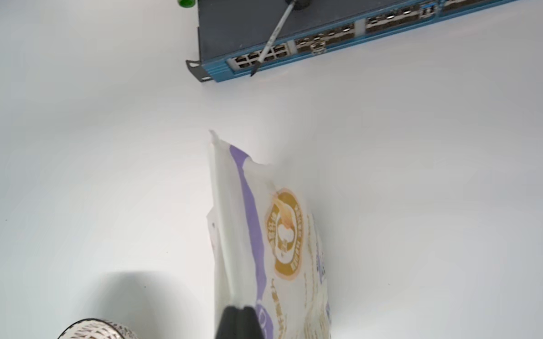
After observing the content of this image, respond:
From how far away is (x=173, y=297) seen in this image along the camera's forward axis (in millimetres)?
327

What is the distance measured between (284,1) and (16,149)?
43.7 cm

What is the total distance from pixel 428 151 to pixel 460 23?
12.0cm

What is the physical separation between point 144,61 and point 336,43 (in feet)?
0.817

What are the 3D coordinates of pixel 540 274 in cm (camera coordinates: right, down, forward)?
(20.1, 7.3, 26.4)

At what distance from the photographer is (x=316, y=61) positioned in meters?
0.334

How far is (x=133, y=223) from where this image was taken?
1.162ft

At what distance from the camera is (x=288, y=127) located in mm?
329

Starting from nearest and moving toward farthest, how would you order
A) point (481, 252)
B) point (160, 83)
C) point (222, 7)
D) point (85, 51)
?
1. point (481, 252)
2. point (222, 7)
3. point (160, 83)
4. point (85, 51)

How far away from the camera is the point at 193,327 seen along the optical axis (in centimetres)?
31.7

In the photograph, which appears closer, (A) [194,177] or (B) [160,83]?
(A) [194,177]

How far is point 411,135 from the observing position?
0.300 meters

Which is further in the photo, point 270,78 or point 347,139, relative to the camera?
point 270,78

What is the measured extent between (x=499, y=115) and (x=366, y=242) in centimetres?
15.2

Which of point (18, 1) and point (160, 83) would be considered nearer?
point (160, 83)

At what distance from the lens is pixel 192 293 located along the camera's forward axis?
1.061 ft

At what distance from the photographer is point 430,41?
1.016 ft

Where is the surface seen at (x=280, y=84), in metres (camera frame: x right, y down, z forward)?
(0.008, -0.089, 0.339)

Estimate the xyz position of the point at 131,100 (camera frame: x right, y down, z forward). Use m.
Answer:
(-0.188, -0.086, 0.386)

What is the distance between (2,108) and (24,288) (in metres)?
0.273

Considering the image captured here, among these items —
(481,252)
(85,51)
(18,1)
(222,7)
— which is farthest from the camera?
(18,1)

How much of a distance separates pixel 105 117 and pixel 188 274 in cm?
22.7

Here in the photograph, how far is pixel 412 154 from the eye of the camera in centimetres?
29.7
